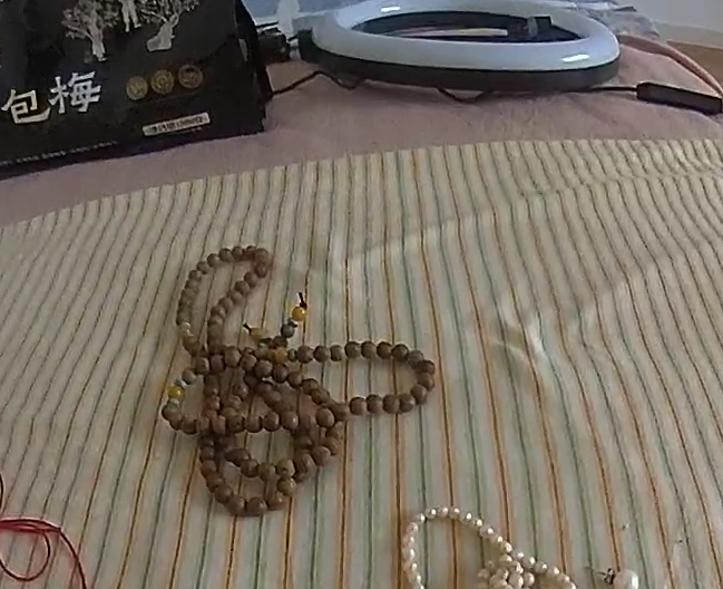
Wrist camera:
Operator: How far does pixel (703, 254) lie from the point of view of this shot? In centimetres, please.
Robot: 31.5cm
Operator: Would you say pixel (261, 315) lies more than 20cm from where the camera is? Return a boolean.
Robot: true
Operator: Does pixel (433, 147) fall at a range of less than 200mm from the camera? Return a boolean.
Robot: false
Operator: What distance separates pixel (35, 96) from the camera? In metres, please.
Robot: 0.442m
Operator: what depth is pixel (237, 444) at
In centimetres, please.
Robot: 24.3cm
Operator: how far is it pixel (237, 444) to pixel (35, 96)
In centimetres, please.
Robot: 33.8cm
